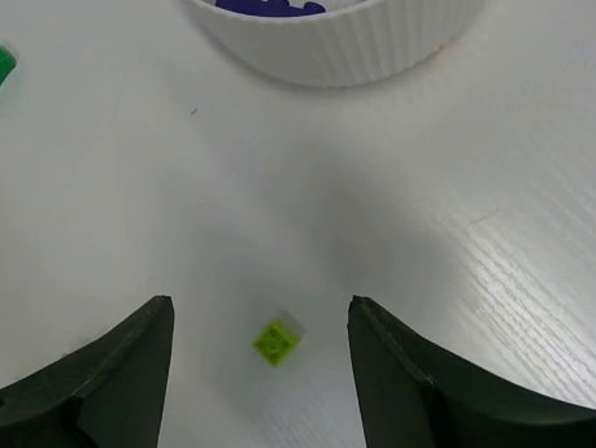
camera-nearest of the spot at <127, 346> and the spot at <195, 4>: the spot at <127, 346>
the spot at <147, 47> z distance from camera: 28 cm
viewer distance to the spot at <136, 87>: 28 cm
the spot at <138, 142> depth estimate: 28 cm
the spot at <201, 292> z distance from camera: 26 cm
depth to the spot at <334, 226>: 25 cm
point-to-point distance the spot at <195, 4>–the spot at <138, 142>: 12 cm
